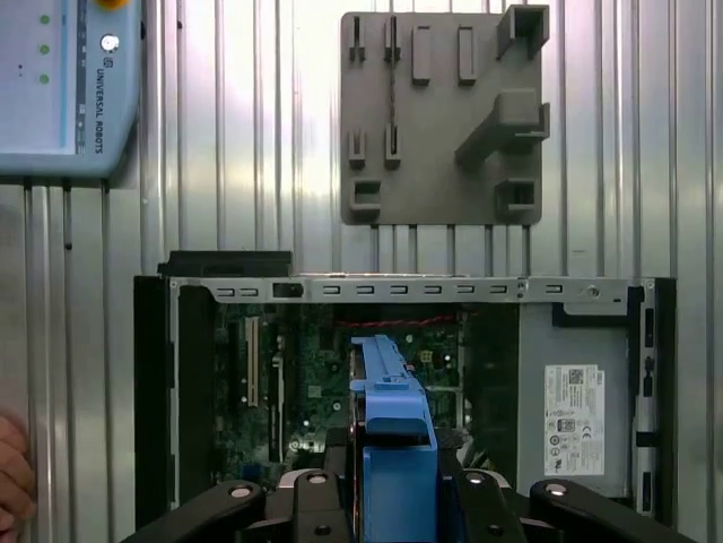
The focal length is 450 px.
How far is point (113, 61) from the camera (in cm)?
42.3
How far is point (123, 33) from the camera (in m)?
0.422
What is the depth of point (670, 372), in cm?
29.9
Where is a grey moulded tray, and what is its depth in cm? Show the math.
Location: (445, 119)
Edge pixels: (341, 115), (548, 115)
Span in the image = 548 - 341 = 207 px
Physical span ~ 20.2 cm
Distance = focal length * physical span / span in the image = 450 * 20.2 / 207 = 43.9 cm
